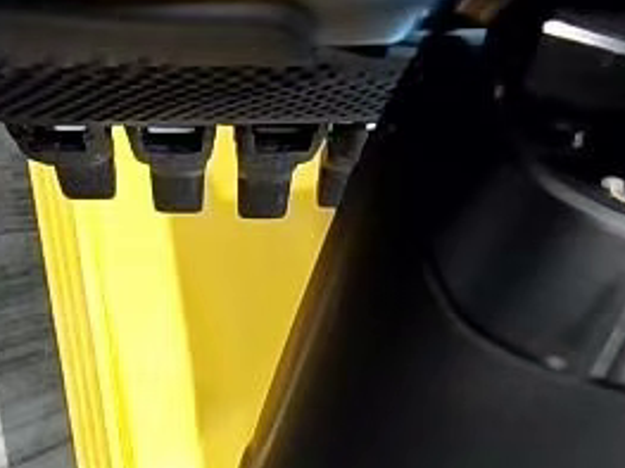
Query: Could you estimate how far the surface at (32, 443) is from the camera? No need to be exact. Say it as you would aloud.
Result: Six hundred eighty-seven millimetres
Query: Report the depth difference of the surface at (98, 416) with respect to the surface at (424, 43). No need to be exact. Say it as you would aloud.
Result: Four hundred fifty-six millimetres
Query: From the camera's viewpoint, is the surface at (60, 65) closer in than the surface at (100, 134)?
Result: Yep
Query: Report the depth value at the surface at (27, 136). No need to be exact. Say it as you would aloud.
Result: One hundred twenty-nine millimetres
Query: From the camera, how far is the surface at (528, 324)? No need to be exact. Say it as you would aloud.
Result: Sixty-one millimetres
Query: Not the pixel distance, the real one: how far is the surface at (424, 43) from the surface at (528, 324)? No need to be exact. Say it as you would aloud.
Result: Twenty-seven millimetres
Query: Compute the norm of the vector from the surface at (100, 134) to the surface at (32, 443). No need to be exact. Say it as you would aloud.
Result: Six hundred thirty-eight millimetres
